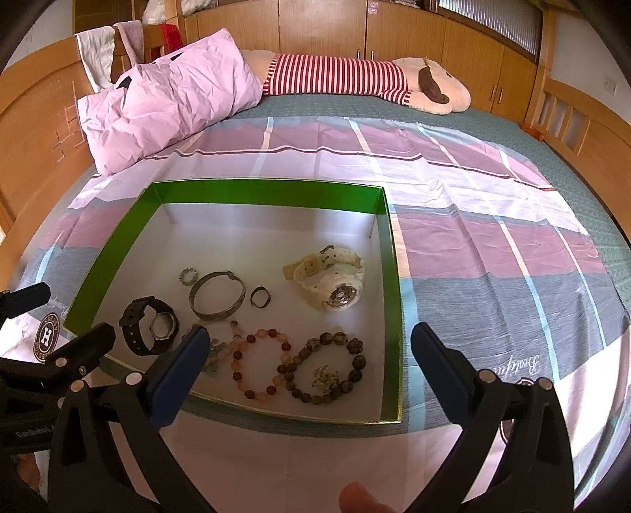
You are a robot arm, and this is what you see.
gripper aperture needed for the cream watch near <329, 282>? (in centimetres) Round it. approximately 6 cm
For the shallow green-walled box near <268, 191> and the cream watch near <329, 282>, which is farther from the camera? the shallow green-walled box
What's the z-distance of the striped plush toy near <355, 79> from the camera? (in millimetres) approximately 694 mm
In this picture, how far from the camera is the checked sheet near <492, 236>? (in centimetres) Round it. approximately 28 cm
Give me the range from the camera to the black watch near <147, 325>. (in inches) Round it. approximately 8 in
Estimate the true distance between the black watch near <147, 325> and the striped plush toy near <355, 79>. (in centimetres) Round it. approximately 92 cm
